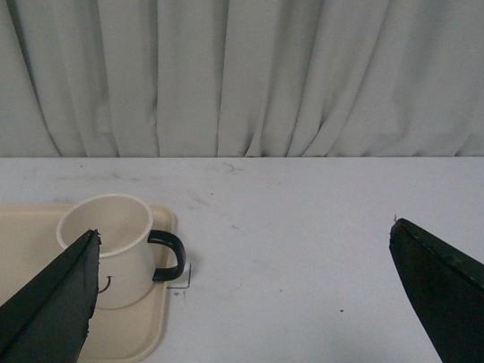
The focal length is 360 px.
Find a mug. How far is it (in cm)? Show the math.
Pixel: (122, 219)
Endpoints: (94, 198), (148, 290)
Size in pixels = sqrt((148 - 94)^2 + (290 - 198)^2) = 107 px
Actual size: about 11.5 cm
Depth = focal length * actual size / size in pixels = 360 * 11.5 / 107 = 38.7 cm
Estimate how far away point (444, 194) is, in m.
0.536
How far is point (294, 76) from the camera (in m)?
0.537
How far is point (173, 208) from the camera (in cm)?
51.7
